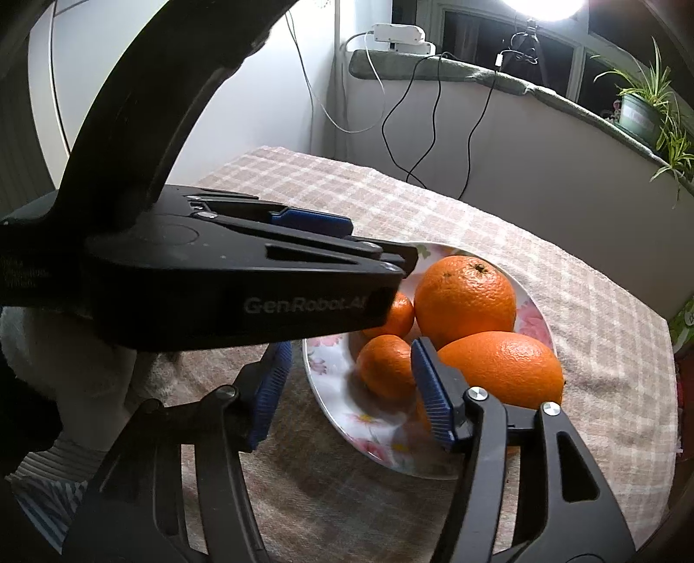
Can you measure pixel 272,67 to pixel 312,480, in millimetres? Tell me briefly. Straight-line distance, pixel 272,67 to pixel 312,480: 631 millimetres.
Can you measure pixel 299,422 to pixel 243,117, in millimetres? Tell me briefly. Straight-line distance, pixel 299,422 to pixel 243,117: 518 millimetres.
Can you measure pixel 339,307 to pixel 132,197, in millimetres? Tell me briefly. Straight-line distance, pixel 339,307 to pixel 132,197: 59 millimetres.
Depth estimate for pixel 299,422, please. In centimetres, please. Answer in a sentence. From where the picture was taken, pixel 299,422 is about 14.7 centimetres away.
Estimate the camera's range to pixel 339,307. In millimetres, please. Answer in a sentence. From the lens, pixel 339,307 is about 69 millimetres away.
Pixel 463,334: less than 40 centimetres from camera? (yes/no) yes
